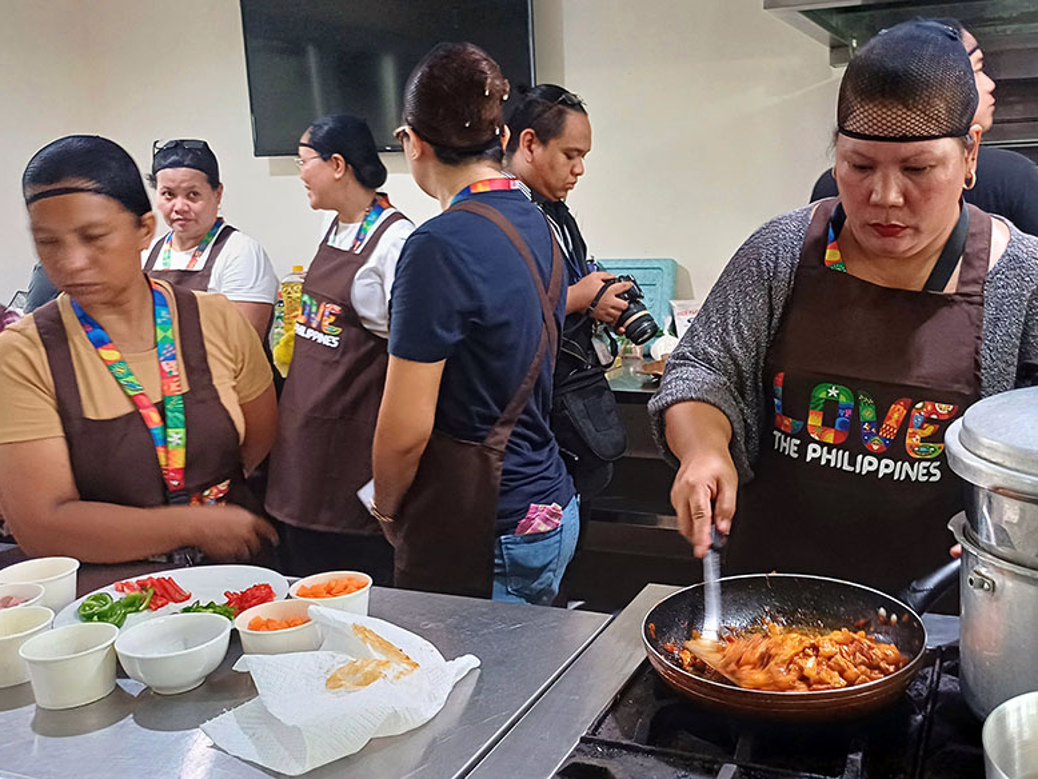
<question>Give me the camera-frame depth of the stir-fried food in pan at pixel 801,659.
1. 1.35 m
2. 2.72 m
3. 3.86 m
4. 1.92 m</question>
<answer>1</answer>
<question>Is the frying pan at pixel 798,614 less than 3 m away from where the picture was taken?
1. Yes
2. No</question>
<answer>1</answer>
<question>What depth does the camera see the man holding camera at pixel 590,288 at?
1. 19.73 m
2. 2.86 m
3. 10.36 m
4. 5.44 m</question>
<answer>2</answer>
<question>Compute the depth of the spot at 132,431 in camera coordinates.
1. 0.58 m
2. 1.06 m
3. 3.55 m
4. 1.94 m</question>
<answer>4</answer>
